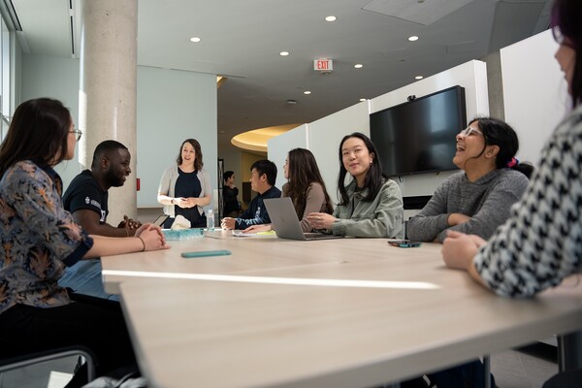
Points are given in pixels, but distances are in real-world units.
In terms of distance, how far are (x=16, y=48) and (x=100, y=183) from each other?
4242 millimetres

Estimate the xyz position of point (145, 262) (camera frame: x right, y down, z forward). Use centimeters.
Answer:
(-43, 20, 124)

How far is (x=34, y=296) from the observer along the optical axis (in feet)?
3.80

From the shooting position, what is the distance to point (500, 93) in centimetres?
533

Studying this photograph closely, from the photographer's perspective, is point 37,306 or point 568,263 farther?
point 37,306

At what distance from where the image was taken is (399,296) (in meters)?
0.67

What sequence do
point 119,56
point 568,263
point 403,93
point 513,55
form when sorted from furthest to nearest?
point 403,93, point 119,56, point 513,55, point 568,263

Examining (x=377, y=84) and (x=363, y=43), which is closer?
(x=363, y=43)

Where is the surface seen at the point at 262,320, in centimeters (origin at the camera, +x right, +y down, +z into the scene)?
(-4, 17, 55)

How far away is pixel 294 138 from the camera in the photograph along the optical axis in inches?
248

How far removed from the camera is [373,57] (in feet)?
19.7

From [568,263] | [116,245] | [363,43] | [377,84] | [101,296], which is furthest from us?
[377,84]

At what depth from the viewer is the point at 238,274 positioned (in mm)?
953

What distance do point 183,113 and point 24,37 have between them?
2164 mm

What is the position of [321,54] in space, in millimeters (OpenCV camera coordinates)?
(432, -1967, 5832)

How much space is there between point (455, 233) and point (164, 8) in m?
4.44

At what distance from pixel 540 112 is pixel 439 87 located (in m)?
1.28

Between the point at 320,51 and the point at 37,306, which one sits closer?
the point at 37,306

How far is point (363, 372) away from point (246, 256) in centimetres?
95

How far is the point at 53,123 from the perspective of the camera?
1.28m

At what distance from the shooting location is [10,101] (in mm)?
4746

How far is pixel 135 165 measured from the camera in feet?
12.2

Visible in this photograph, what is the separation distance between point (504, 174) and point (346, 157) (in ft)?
2.87
